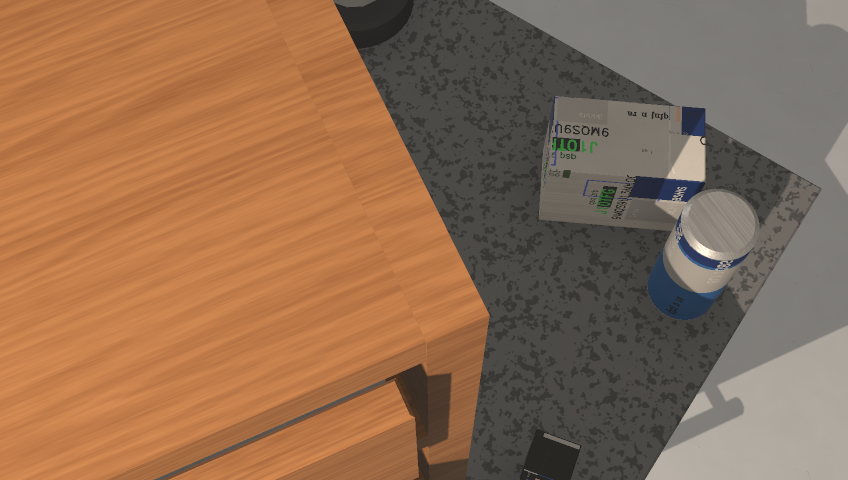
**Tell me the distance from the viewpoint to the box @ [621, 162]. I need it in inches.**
31.7 inches.

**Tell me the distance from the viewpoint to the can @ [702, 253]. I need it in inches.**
29.0 inches.

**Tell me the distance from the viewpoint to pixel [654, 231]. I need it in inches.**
34.8 inches.

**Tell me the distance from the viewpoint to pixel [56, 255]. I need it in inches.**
11.2 inches.

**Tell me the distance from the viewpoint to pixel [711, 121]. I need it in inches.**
65.0 inches.

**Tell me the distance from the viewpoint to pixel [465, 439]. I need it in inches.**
16.0 inches.

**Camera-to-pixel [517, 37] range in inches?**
37.6 inches.

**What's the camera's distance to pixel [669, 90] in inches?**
65.8 inches.

